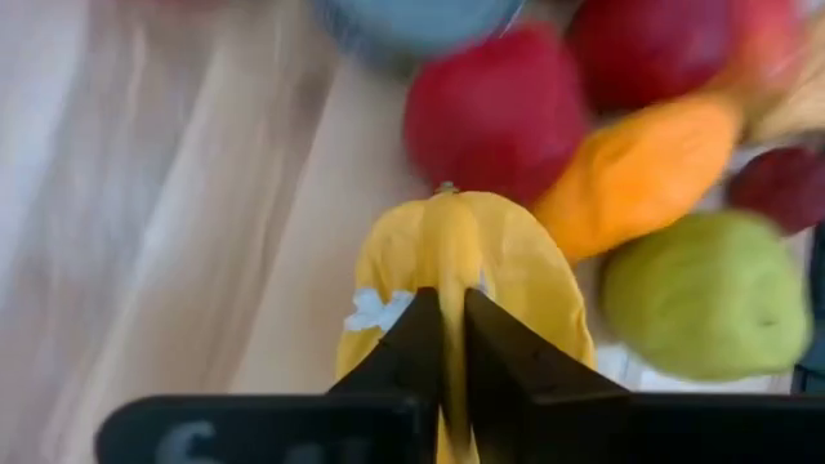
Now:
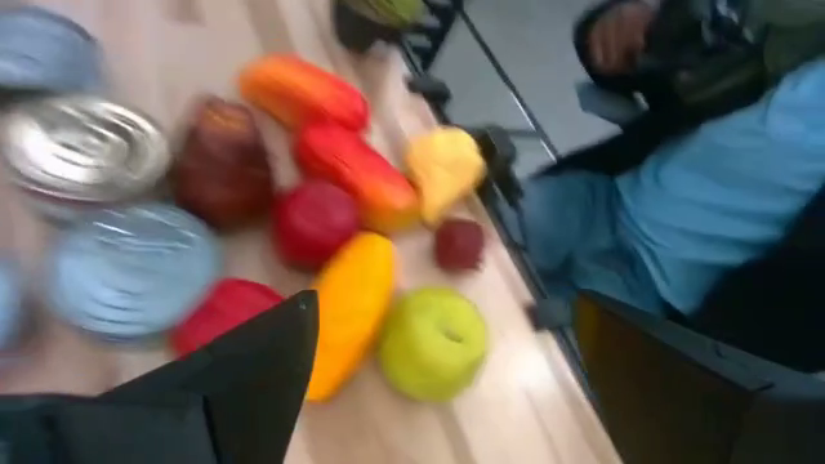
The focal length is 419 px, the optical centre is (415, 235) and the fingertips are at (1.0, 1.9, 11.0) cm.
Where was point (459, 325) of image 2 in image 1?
[777, 304]
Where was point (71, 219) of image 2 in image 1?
out of view
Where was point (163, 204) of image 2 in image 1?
out of view
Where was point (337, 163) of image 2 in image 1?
out of view
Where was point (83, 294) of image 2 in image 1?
out of view
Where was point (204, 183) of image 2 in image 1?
out of view
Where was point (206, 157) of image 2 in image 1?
out of view
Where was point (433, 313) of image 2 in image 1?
[760, 267]
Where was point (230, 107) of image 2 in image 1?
out of view
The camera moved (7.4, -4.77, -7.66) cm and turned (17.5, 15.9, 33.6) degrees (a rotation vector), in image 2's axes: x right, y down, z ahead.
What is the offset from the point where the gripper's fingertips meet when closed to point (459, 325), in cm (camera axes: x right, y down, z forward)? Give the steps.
Same point in image 1: (777, 304)
Lens distortion: small
With the camera's turn undone = (777, 304) rotated by (-17.5, -15.9, -33.6) degrees = (634, 256)
Disparity in x = 634 - 459 = 175 px
Pixels from centre = 634 - 415 = 219 px
Depth = (focal length * move right - pixels from centre * move ahead) / disparity = (419 * 7.4 - 219 * (-7.66)) / 175 = (3100.6 - (-1677.54)) / 175 = 4778.14 / 175 = 27.3 cm
Right of the camera = (x - centre x) * depth / focal length = (459 - 415) * 27.3 / 419 = 2.9 cm
Down from the camera = (y - centre y) * depth / focal length = (325 - 235) * 27.3 / 419 = 5.9 cm
Offset = (right, down, depth) - fingertips = (2.9, 5.9, 27.3) - (1.0, 1.9, 11.0) = (1.9, 4.0, 16.3) cm
Between the fingers? no
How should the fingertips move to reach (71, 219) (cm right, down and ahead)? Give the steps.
Same point in image 1: out of view, so can't triangulate
Depth by eye: about 24.2 cm
Right of the camera: about -20.2 cm
Down from the camera: about -1.0 cm
Offset = (right, down, depth) - fingertips = (-20.2, -1.0, 24.2) - (1.0, 1.9, 11.0) = (-21.2, -2.9, 13.2) cm
Between the fingers? no
